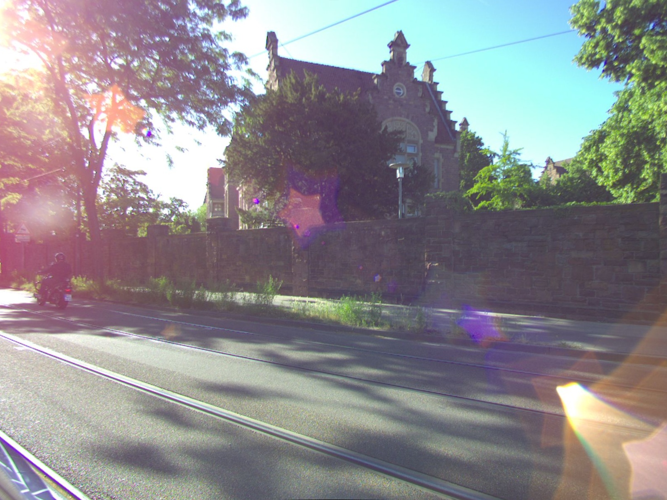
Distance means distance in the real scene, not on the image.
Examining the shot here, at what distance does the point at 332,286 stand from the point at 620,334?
294 inches

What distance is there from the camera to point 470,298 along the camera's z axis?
393 inches

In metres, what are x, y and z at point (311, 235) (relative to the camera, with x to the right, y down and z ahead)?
(-0.70, -0.45, 13.24)

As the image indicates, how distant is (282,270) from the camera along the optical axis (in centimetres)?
1405

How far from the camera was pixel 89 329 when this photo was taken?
30.2 ft

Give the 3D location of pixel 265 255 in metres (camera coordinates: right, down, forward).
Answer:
(-2.38, 0.19, 14.59)

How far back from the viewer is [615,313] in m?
8.09

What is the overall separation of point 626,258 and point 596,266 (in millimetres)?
531

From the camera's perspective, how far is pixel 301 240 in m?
13.4

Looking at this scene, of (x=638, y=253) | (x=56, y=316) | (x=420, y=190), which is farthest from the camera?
(x=420, y=190)

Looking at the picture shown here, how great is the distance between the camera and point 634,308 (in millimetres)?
7966

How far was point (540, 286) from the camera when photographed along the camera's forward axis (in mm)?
9002

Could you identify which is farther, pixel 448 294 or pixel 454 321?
pixel 448 294

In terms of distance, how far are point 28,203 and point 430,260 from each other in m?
38.7

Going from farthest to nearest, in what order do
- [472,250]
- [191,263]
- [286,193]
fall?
[286,193] > [191,263] > [472,250]

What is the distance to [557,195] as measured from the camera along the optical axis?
73.2 m

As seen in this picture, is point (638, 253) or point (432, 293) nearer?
point (638, 253)

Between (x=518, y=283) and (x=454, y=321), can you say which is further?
(x=518, y=283)

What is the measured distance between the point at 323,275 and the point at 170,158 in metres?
11.6

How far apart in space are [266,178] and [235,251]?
4640 mm

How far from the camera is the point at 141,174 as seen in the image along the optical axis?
4438cm

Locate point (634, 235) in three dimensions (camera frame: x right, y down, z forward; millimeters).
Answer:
(5808, -276, 7989)

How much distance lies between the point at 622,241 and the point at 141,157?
781 inches
